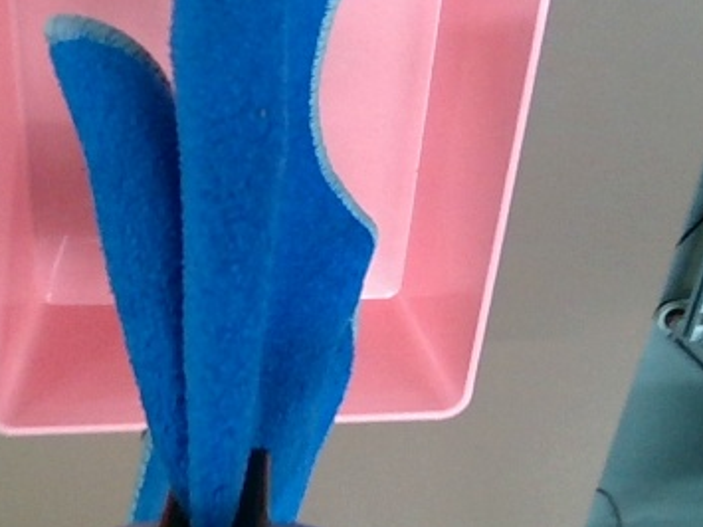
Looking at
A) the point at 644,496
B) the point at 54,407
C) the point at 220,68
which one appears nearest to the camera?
the point at 220,68

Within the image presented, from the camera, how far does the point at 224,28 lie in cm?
13.0

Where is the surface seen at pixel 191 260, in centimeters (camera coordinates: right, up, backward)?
(-2.9, 0.1, -13.6)

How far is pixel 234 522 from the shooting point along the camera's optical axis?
0.429 feet

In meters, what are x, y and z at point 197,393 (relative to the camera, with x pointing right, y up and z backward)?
(-0.028, -0.023, -0.136)

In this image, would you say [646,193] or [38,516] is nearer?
[646,193]

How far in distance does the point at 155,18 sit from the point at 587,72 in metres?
0.239

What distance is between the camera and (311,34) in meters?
0.146

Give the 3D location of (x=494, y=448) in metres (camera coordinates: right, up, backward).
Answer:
(0.100, -0.131, -0.567)

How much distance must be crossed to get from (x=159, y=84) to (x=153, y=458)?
76mm

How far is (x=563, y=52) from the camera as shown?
1.399ft

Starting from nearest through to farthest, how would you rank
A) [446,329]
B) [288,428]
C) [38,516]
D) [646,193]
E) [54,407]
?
[288,428], [54,407], [446,329], [646,193], [38,516]

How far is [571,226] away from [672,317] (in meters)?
1.069

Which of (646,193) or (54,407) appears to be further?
(646,193)

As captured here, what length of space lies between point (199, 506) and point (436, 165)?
31.3 cm

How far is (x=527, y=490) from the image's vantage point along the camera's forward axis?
0.594 m

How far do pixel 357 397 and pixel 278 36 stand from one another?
0.296 m

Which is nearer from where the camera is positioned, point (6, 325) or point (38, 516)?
point (6, 325)

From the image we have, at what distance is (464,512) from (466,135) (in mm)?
325

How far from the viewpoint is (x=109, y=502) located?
0.523 metres

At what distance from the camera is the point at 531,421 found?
560 millimetres

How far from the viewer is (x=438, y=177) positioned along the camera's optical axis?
41.9 cm

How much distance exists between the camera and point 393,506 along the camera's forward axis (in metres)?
0.576
